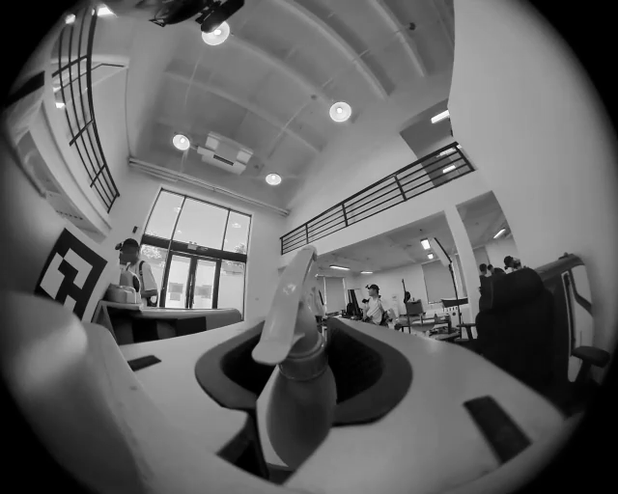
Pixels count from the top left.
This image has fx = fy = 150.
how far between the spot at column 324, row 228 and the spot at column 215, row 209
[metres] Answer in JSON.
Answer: {"value_m": 3.84}
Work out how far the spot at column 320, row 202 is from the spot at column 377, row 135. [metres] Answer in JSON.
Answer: {"value_m": 2.56}
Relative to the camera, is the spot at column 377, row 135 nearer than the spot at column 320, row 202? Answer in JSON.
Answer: {"value": true}
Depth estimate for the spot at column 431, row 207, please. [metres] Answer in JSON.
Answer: {"value_m": 2.05}
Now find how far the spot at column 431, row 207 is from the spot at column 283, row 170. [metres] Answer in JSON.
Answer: {"value_m": 4.95}
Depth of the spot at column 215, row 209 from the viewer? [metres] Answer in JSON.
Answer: {"value_m": 4.55}
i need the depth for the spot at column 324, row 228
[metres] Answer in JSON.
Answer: {"value_m": 4.16}
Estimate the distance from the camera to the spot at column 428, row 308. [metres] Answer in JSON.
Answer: {"value_m": 5.26}
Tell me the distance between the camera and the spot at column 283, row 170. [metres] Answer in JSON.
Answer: {"value_m": 5.25}
